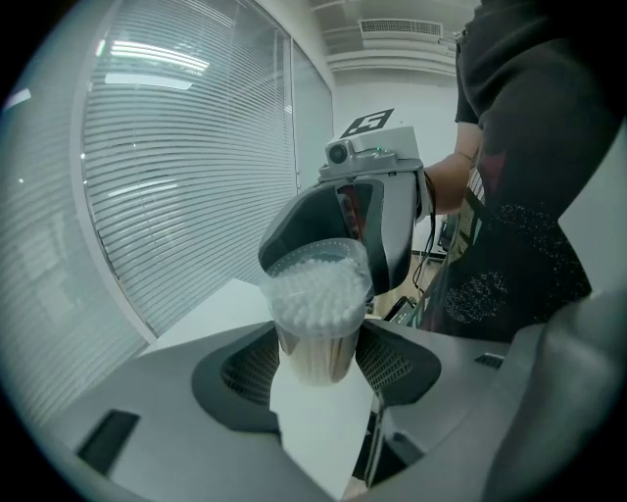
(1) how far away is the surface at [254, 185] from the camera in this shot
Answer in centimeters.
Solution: about 66.4 cm
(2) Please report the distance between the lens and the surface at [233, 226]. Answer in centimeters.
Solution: about 59.9 cm
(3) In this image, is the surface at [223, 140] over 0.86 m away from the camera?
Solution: no
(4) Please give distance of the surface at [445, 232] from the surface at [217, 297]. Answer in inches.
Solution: about 92.0 in
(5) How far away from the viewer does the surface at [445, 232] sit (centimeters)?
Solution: about 153.2 cm
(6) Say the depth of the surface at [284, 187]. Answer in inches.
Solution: about 35.1 in
